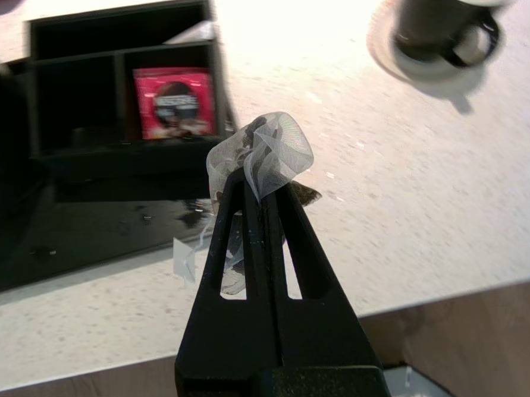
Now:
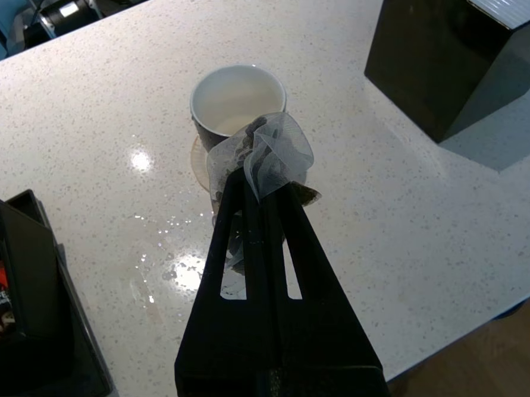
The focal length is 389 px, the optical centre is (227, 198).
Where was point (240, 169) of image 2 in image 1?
on the gripper
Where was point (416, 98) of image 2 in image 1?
out of view
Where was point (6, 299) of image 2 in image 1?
[192, 106]
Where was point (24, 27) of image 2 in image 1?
out of view
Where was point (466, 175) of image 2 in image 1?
out of view
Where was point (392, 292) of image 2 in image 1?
out of view
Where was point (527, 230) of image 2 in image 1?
out of view
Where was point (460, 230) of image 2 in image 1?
out of view
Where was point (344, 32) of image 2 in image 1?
out of view
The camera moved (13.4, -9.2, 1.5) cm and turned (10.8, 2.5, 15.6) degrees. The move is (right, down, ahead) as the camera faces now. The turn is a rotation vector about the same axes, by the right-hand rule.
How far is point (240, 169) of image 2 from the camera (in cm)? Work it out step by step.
Match in image 1: it moves with the camera, so can't triangulate
Estimated depth: about 13.4 cm
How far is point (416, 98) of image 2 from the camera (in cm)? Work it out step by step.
Match in image 1: out of view, so can't triangulate
Estimated depth: about 42.1 cm
